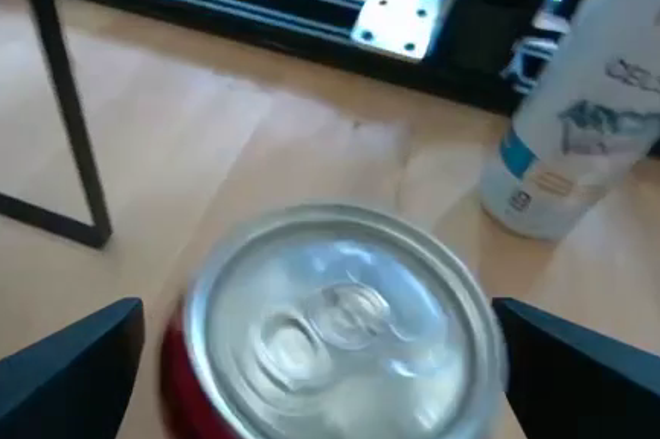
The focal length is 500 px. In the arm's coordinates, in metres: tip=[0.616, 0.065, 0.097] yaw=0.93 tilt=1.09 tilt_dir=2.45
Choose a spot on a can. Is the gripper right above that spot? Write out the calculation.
Can: pixel (659, 31)
Spot straight below the gripper: (310, 318)
Offset right in the image ≈ 0.131 m
Offset up in the image ≈ 0.115 m
Image right, in the arm's axes = (cos(yaw), sin(yaw)) = (cos(0.93), sin(0.93)) = (0.598, 0.802)
Image up, in the arm's axes = (-sin(yaw), cos(yaw)) = (-0.802, 0.598)
Move = offset right * image right + offset up * image up = 0.131 * (0.598, 0.802) + 0.115 * (-0.802, 0.598) = (-0.014, 0.174) m
Target = tip + move = (0.616, 0.065) + (-0.014, 0.174) = (0.602, 0.239) m
Length of the move = sqrt((-0.014)^2 + 0.174^2) = 0.175 m
Lined up (within 0.02 m)? 0.175 >= 0.02, so no
